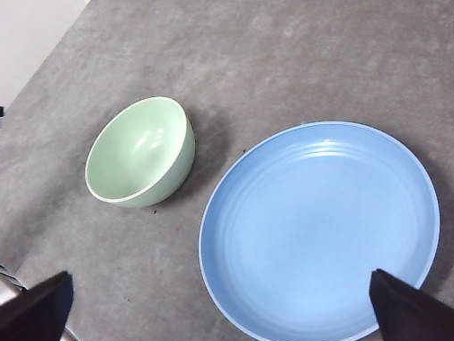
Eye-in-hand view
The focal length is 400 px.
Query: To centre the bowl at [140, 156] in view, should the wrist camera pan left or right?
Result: Left.
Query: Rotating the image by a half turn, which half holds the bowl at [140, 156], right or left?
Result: Right.
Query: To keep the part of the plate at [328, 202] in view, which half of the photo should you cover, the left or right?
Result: Left.
